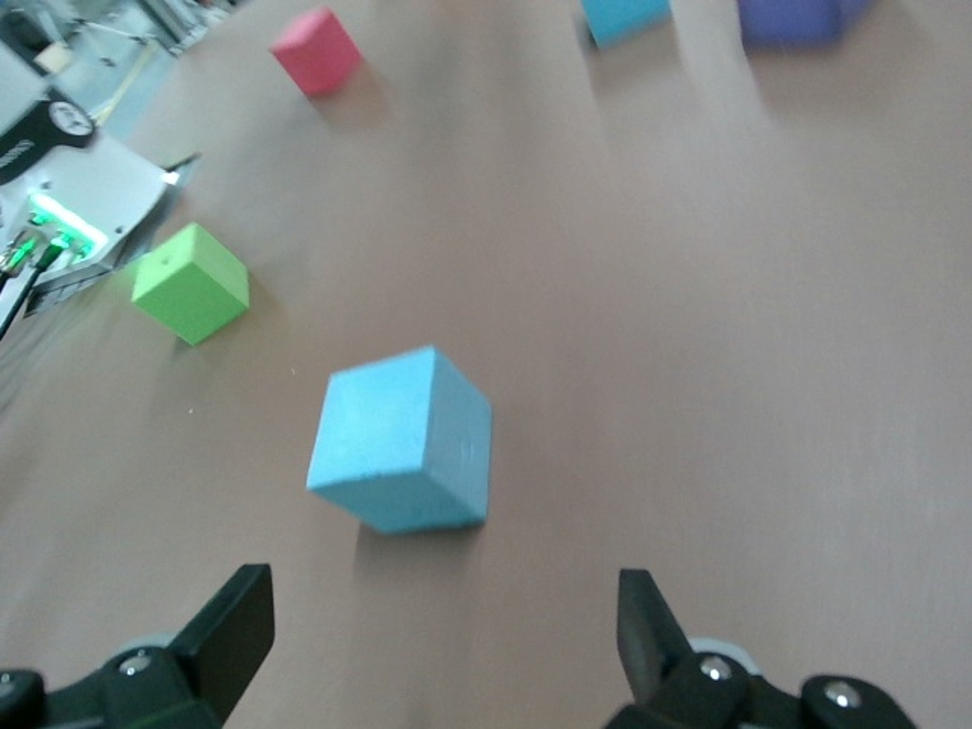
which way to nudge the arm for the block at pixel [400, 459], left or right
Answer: left
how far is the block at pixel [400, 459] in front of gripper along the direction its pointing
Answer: 7.9 centimetres
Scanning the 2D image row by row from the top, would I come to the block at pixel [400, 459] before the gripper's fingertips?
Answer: yes
